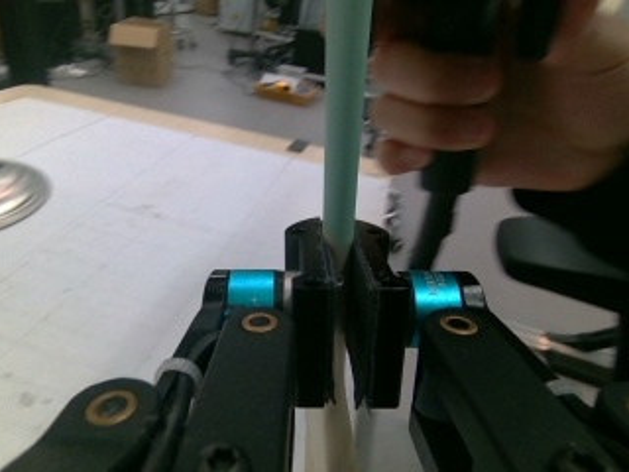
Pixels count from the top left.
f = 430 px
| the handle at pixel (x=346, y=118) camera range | 0.3 ft |
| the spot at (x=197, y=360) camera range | 0.2 ft |
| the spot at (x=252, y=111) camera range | 8.7 ft |
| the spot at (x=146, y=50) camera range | 8.7 ft |
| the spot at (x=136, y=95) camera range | 8.4 ft |
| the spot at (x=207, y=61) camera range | 11.3 ft |
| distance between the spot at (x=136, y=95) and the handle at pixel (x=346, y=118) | 9.4 ft |
